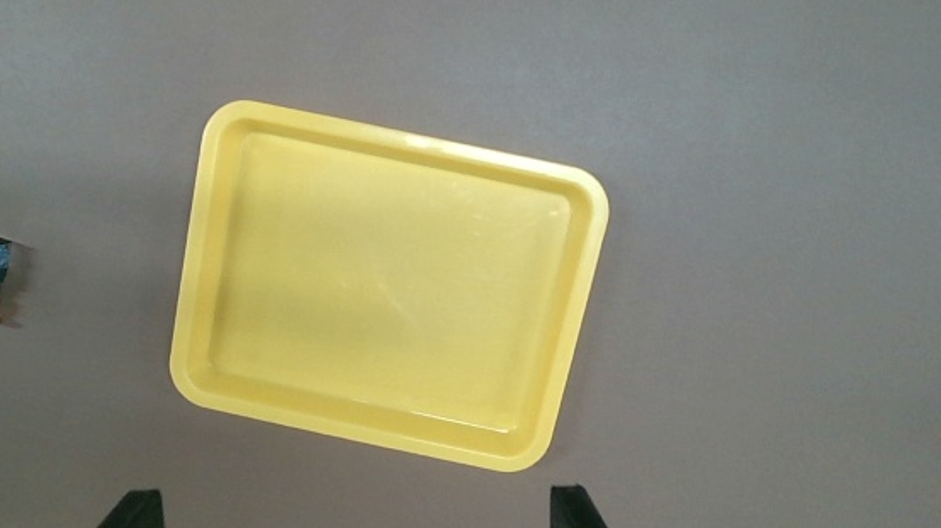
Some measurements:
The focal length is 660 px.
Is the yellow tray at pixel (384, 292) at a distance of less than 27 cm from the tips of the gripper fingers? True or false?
false
